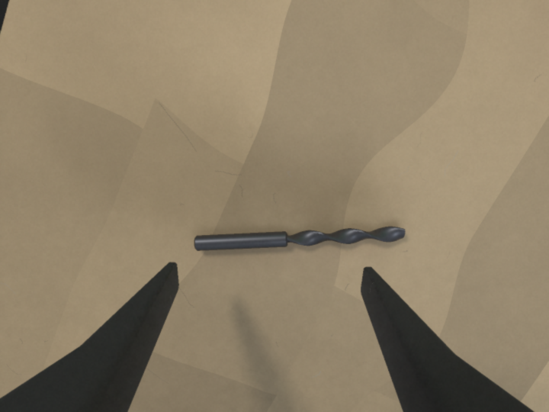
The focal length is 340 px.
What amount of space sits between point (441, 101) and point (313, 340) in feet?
0.36

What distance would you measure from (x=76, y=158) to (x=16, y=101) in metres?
0.03

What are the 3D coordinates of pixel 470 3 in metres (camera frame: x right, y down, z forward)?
(0.070, -0.073, 0.123)

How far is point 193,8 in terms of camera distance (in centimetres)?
12.8

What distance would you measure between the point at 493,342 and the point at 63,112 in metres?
0.20

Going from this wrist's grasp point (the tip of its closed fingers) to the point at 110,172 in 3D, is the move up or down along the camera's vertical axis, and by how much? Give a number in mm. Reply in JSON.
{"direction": "up", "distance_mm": 37}

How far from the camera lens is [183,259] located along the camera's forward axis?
0.482ft

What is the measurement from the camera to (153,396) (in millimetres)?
160

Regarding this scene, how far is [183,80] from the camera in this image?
0.436 feet

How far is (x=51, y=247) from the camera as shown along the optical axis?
5.85 inches

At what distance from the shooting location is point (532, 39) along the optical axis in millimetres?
124

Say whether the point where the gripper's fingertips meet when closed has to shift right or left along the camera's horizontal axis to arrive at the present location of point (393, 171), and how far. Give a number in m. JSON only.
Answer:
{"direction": "right", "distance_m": 0.049}

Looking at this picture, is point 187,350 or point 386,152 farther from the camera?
point 187,350

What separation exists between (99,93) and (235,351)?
4.83 inches

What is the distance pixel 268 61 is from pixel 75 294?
0.13m

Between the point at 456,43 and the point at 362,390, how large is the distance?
148 mm

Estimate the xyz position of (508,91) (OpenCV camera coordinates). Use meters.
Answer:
(0.087, -0.043, 0.128)

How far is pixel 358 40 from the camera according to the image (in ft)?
0.42

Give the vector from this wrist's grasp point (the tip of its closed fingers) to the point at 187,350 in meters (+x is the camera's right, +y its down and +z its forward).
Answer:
(-0.038, 0.042, 0.040)

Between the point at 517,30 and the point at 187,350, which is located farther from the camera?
the point at 187,350

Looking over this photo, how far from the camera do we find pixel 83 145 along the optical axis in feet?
0.46

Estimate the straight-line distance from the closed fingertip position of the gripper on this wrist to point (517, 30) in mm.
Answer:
125

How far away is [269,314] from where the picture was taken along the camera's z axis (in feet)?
0.49

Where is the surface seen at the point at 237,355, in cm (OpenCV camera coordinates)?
(-1.7, 6.8, 15.4)
